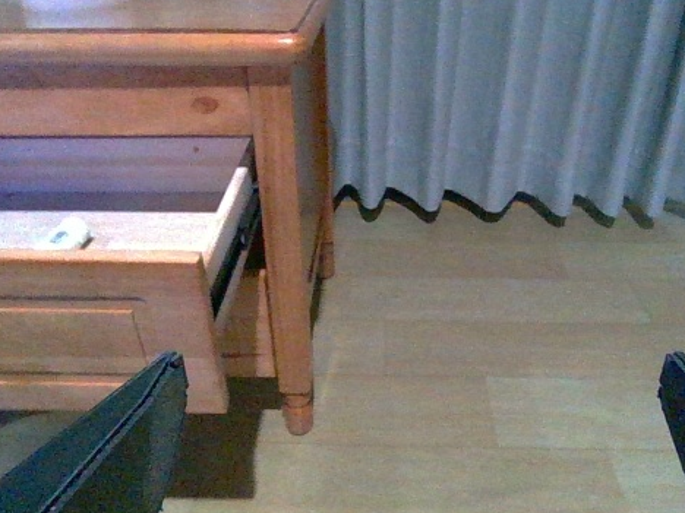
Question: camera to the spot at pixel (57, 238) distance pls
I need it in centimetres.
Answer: 53.7 cm

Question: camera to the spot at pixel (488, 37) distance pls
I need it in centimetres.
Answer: 103.9 cm

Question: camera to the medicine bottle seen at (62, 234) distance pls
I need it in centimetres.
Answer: 54.4 cm

